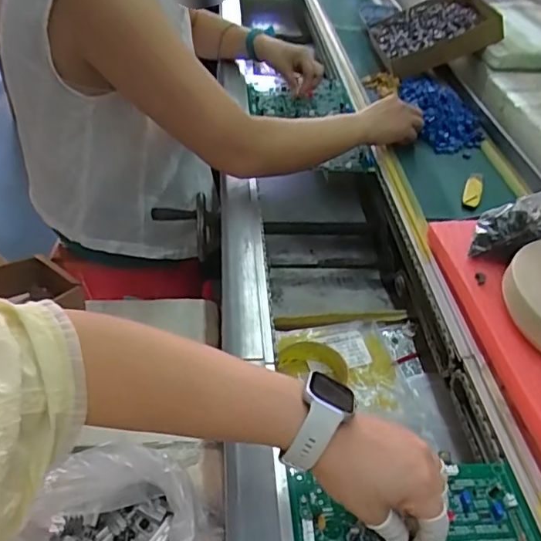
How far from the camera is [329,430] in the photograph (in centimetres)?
34.4

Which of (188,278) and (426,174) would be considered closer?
(426,174)

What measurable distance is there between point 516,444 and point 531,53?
83.8cm

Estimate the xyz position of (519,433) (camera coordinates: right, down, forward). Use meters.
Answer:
(0.219, 0.143, 0.468)

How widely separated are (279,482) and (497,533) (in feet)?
0.565

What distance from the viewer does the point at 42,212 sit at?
892 mm

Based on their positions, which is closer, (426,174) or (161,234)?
(426,174)

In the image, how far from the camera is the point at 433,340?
0.608m

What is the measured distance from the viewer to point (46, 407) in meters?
0.335

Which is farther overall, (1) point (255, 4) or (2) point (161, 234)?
(1) point (255, 4)

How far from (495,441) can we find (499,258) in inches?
8.23

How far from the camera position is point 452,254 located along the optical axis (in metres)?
0.629

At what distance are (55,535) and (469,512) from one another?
0.387 metres

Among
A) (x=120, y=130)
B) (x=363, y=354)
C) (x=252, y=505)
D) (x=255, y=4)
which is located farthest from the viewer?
(x=255, y=4)

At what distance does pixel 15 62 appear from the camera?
27.36 inches

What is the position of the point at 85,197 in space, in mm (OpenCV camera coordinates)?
(-283, -111, 846)

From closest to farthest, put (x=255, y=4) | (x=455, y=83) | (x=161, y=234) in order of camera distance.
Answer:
(x=161, y=234) < (x=455, y=83) < (x=255, y=4)

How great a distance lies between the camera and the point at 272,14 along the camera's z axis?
5.419 feet

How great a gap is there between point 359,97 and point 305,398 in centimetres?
82.8

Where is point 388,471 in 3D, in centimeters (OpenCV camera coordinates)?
(7.6, 13.0, 34.3)

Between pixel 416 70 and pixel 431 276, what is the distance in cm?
60.0

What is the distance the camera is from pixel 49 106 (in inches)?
29.79

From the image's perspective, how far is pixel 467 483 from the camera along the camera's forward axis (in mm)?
437
